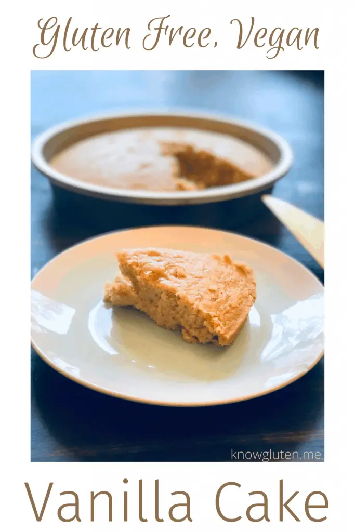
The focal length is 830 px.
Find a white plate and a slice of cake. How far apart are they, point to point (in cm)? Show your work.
White plate: pixel (163, 352), depth ≈ 55.0 cm
Slice of cake: pixel (185, 291), depth ≈ 54.7 cm
Offset in the image plane ≈ 4.3 cm
Depth offset = 55.0 - 54.7 = 0.3 cm
Straight-line distance = √(offset in the image plane² + depth offset²) = √(4.3² + 0.3²) = 4.3 cm
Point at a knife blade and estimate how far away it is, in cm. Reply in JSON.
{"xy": [300, 226], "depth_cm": 66.3}
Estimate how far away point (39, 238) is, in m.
0.680
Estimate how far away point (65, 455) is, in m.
0.509
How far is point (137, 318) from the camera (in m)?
0.580
